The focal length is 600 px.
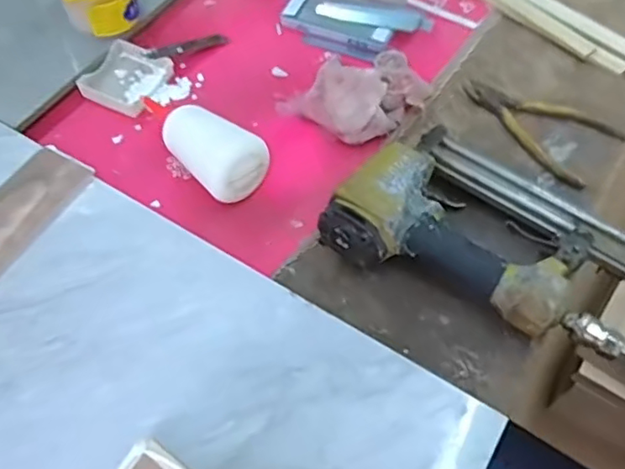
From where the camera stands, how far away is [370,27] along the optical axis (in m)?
0.654

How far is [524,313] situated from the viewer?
1.448 feet

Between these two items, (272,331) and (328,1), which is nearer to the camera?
(272,331)

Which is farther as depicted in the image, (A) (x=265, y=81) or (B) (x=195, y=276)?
(A) (x=265, y=81)

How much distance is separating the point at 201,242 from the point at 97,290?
92 millimetres

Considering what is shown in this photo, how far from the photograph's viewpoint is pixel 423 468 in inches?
16.54

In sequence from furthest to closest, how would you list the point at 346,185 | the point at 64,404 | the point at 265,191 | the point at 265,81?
the point at 265,81 > the point at 265,191 > the point at 346,185 > the point at 64,404

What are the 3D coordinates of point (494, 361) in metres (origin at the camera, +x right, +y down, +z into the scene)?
(0.142, 0.099, 0.465)

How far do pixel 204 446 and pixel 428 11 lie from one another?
0.529 metres

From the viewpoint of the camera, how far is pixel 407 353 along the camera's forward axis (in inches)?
18.48

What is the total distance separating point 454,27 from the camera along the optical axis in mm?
667

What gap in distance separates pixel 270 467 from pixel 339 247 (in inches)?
6.96

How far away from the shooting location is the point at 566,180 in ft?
1.809

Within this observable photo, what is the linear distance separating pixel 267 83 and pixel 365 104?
0.416ft

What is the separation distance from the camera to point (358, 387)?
446 mm

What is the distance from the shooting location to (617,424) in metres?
0.680

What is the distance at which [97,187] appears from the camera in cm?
53.5

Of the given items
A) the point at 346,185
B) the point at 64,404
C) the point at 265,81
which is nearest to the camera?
the point at 64,404

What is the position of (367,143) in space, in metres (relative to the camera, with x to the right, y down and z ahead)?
(0.053, -0.088, 0.577)

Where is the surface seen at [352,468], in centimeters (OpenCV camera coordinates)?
(2.8, 16.4, 41.8)

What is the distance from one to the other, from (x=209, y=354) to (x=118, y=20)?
37.7 cm

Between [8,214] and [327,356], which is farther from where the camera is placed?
[8,214]

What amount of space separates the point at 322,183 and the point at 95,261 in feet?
0.699
